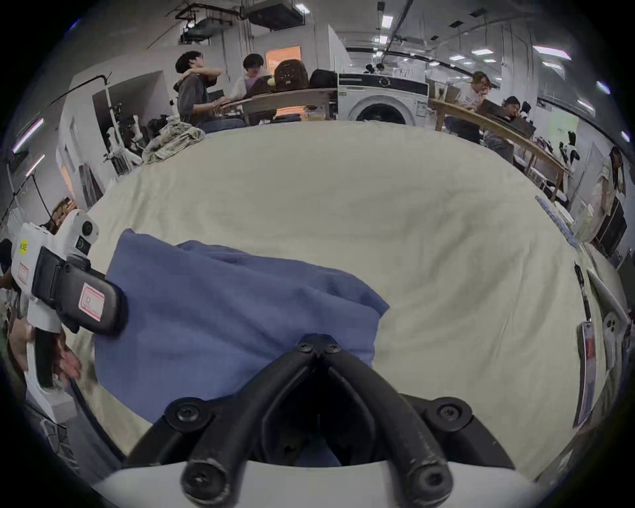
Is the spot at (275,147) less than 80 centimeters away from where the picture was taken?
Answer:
Yep.
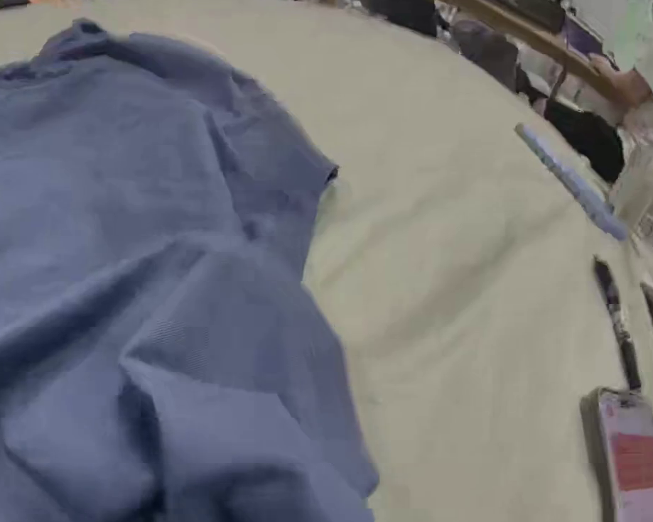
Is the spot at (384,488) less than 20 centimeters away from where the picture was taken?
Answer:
Yep.
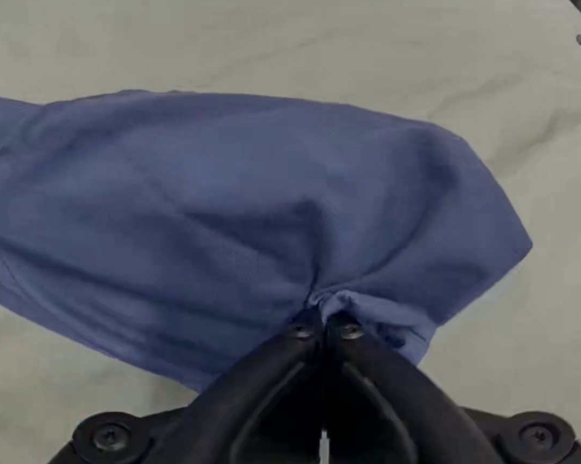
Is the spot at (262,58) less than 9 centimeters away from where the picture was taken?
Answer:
Nope.
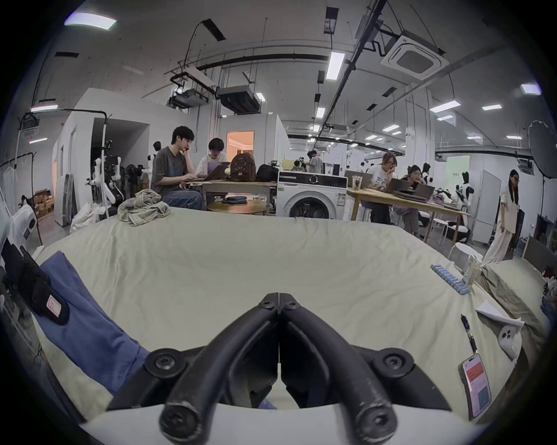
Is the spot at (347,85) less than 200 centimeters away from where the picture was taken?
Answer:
Nope.
